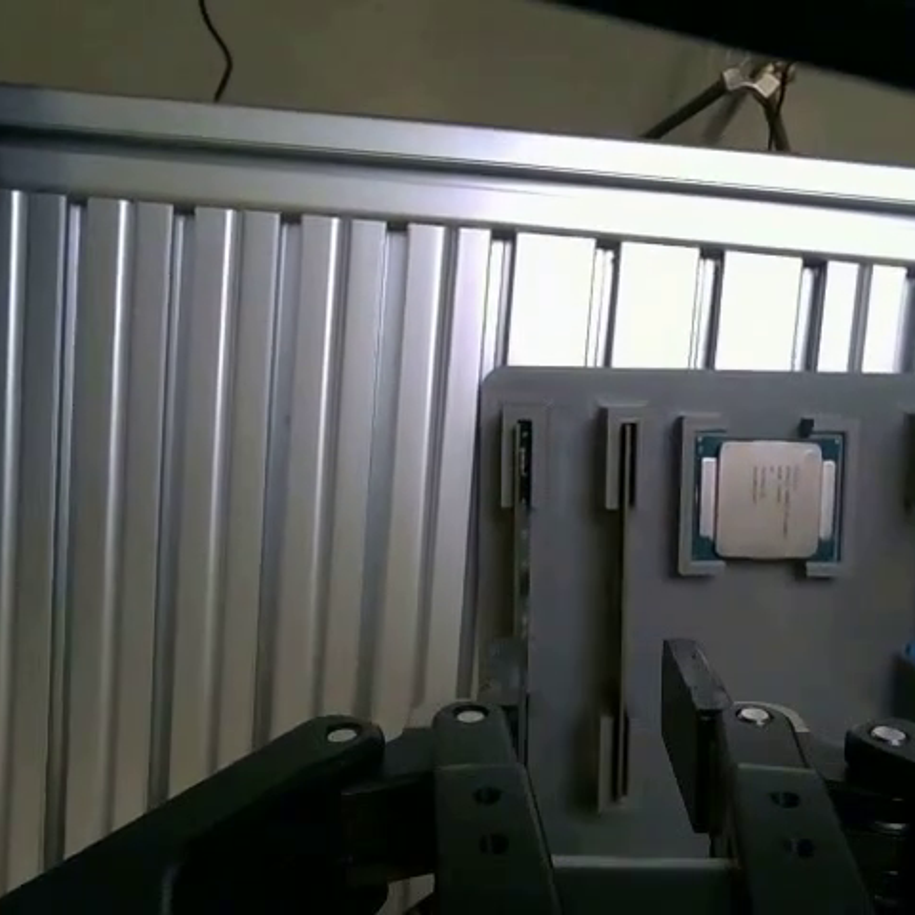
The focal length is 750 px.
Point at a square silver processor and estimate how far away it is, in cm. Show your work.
Position in the image: (771, 481)
Opposite edges: (766, 557), (771, 440)
Apparent size = √((771 − 766)² + (557 − 440)²) = 117 px
Physical size ≈ 4.2 cm
Distance from the camera = focal length × physical size ÷ apparent size = 750 × 4.2 ÷ 117 = 26.9 cm
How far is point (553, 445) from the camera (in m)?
0.28
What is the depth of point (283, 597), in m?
0.29
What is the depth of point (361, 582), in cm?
29.2
